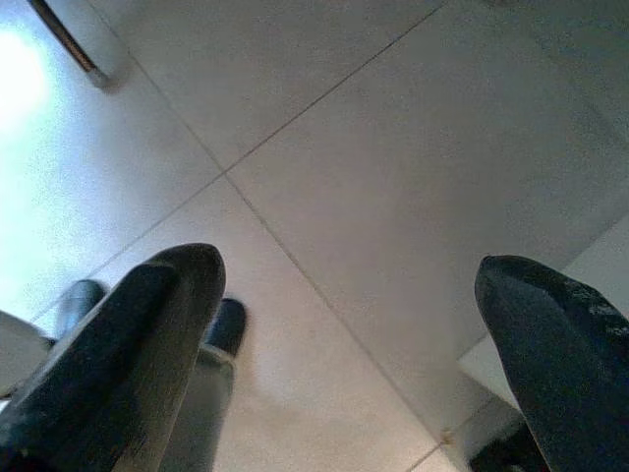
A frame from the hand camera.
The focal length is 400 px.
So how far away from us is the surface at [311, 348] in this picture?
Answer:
The surface at [311, 348] has a depth from the camera of 0.641 m.
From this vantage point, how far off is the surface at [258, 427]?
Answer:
Along the camera's viewing axis, the surface at [258, 427] is 0.635 m out.
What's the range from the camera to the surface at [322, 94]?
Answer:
The depth of the surface at [322, 94] is 0.654 m.
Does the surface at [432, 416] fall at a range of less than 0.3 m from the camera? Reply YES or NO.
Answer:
NO
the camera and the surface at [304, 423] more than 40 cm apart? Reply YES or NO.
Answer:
YES
